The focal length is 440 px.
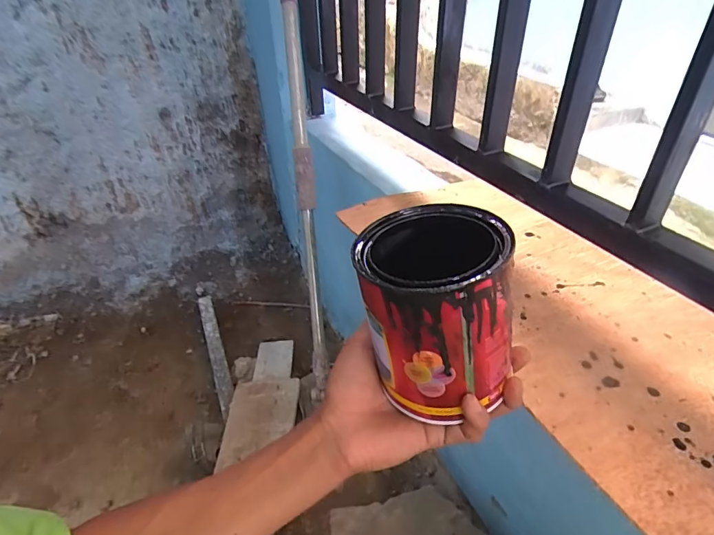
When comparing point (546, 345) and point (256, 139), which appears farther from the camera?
point (256, 139)

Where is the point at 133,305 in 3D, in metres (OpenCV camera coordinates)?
(-0.607, 0.103, 1.185)

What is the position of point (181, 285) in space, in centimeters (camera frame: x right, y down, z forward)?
(-50.3, 5.2, 125.4)

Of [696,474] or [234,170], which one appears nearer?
[696,474]

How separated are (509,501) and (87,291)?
1.15 m

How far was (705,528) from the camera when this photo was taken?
11.58 inches

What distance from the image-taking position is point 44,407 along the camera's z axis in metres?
0.94

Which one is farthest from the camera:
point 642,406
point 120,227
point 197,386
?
point 120,227

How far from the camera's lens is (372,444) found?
31.5 cm

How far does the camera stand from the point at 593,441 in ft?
1.14

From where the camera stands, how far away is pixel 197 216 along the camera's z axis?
1345mm

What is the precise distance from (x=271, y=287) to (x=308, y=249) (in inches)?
18.97

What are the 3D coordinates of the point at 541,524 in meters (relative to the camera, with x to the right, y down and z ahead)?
(0.248, 0.345, 0.588)

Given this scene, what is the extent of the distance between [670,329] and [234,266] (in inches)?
44.37

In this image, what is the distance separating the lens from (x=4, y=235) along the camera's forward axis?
1137 mm

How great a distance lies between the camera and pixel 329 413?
330 mm

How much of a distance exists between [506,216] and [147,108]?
0.97 m

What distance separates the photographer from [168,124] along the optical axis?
117.5 cm

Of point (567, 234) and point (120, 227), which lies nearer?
point (567, 234)

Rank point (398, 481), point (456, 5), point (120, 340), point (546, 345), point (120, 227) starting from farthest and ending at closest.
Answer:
1. point (120, 227)
2. point (120, 340)
3. point (398, 481)
4. point (456, 5)
5. point (546, 345)

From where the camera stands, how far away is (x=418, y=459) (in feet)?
2.71

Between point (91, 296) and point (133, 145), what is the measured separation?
0.42 meters

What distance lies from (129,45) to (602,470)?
4.033ft
